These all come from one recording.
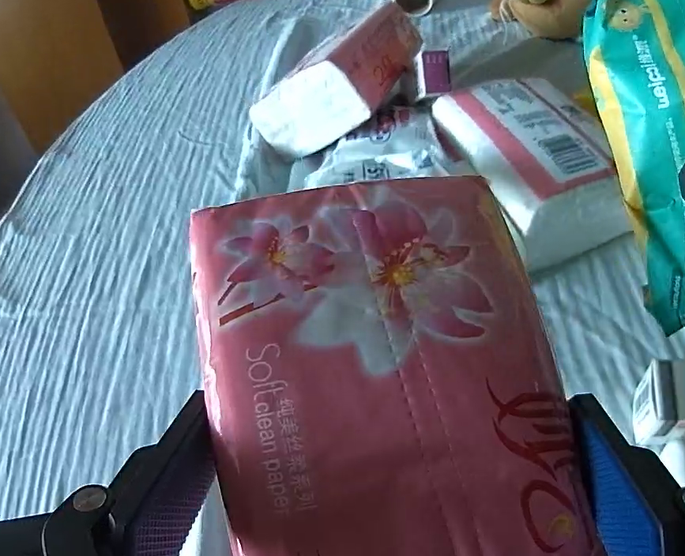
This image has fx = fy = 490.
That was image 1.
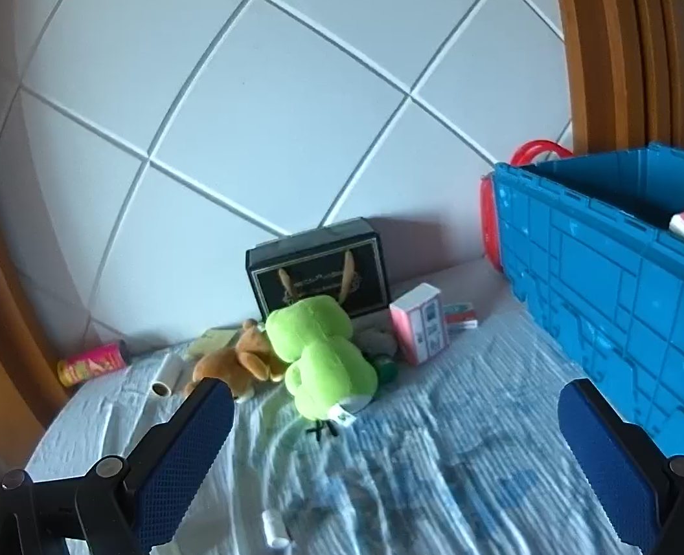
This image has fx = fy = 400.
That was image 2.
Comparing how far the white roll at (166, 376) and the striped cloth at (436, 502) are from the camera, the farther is the white roll.
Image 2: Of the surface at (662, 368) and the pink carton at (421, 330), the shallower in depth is the surface at (662, 368).
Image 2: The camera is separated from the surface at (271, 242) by 895 mm.
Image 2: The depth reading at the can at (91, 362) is 829 mm.
